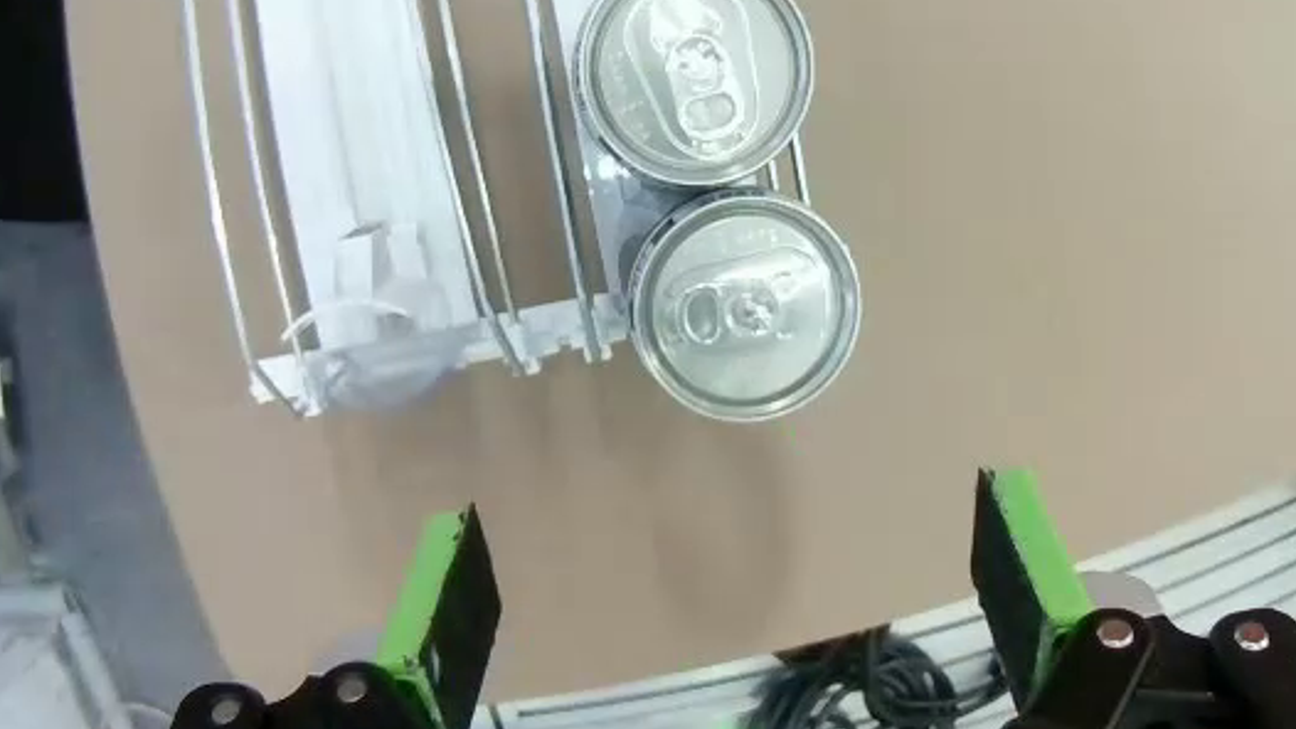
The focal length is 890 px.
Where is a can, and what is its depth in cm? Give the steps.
Pixel: (696, 45)
Opposite edges: (572, 70), (811, 70)
Apparent size = 811 - 572 = 239 px
True size: about 5.5 cm
Depth = focal length * true size / apparent size = 890 * 5.5 / 239 = 20.5 cm
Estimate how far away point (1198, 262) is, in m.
0.385
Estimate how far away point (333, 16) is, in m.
0.315
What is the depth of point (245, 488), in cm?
33.8
